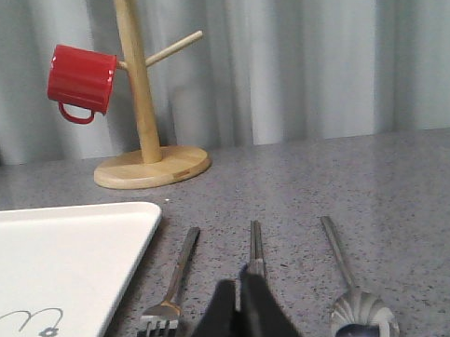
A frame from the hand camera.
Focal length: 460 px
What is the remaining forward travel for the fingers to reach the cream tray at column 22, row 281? about 207 millimetres
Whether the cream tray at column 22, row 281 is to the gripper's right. no
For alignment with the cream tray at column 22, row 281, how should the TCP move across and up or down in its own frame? left by 165 millimetres, down by 122 millimetres
